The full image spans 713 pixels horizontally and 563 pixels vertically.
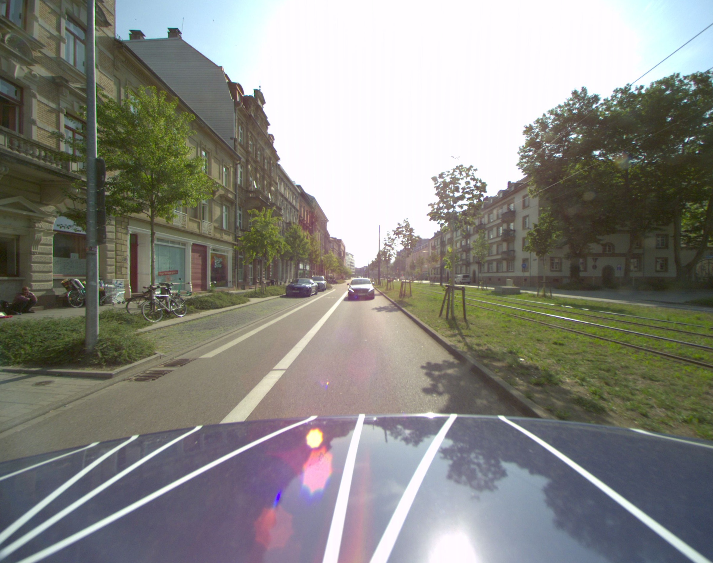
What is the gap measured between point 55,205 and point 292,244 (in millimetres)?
18597

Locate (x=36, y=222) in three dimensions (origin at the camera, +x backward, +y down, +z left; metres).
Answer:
(-9.76, -2.06, 11.26)

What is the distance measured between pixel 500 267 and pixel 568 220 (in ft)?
58.3

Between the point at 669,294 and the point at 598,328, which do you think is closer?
the point at 598,328

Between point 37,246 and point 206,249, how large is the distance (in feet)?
35.6

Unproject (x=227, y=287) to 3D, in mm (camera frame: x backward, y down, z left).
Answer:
(-24236, 511, 11419)

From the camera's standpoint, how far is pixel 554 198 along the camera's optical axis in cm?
3038

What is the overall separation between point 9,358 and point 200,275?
16.0 m

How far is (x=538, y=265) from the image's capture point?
3680 centimetres

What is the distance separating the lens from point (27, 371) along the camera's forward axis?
186 inches

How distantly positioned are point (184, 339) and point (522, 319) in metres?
11.3

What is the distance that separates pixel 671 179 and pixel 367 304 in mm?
40920

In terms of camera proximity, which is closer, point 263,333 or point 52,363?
point 52,363

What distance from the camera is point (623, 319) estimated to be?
394 inches

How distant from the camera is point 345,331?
27.6ft

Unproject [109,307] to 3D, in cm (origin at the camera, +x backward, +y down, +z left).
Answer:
(-1214, 115, 1082)

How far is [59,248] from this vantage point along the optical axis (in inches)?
498

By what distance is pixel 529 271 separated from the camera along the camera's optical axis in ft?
128

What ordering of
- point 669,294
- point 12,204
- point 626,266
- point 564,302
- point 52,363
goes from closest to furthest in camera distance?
point 52,363
point 12,204
point 564,302
point 669,294
point 626,266

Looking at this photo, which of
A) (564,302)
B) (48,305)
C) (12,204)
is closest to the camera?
(12,204)

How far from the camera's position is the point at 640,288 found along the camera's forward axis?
94.9 ft

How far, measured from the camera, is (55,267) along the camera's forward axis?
35.8ft
